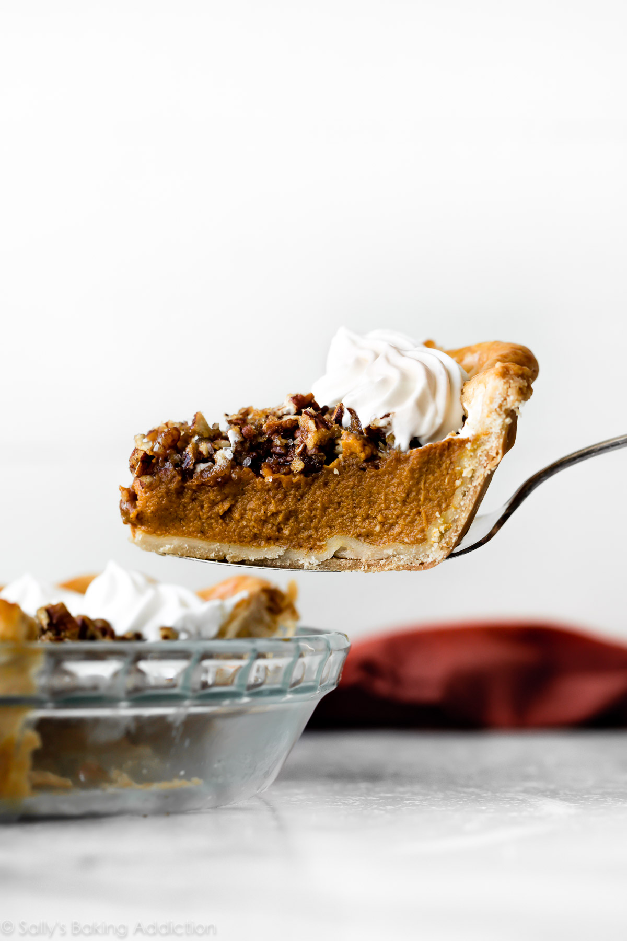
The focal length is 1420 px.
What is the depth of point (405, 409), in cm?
39.9
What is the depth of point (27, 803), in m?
0.330
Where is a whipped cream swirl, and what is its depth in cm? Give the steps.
Location: (394, 385)
Endpoints: (328, 358), (462, 411)
Apparent size = √((462 - 328)² + (411 - 358)²) = 144 px
Physical size ≈ 4.1 cm
Distance from the camera = focal length · physical size / apparent size = 1420 · 4.1 / 144 = 40.4 cm
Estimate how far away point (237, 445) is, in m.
0.406
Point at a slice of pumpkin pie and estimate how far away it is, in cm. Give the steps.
Location: (337, 461)
Endpoints: (129, 523), (529, 393)
Apparent size = √((529 - 129)² + (523 - 393)²) = 421 px
Physical size ≈ 12.0 cm
Distance from the camera = focal length · physical size / apparent size = 1420 · 12.0 / 421 = 40.5 cm
